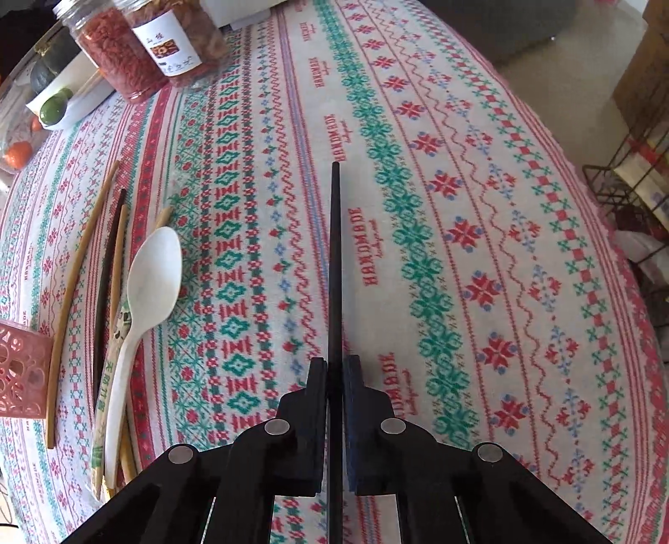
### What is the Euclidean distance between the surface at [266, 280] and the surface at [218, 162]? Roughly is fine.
roughly 9 centimeters

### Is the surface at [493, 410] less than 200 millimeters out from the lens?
yes

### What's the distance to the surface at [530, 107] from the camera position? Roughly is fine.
roughly 15 centimeters

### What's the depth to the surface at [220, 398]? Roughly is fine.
roughly 13 centimeters

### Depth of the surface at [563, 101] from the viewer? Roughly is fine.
roughly 51 centimeters

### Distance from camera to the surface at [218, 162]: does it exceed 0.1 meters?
yes

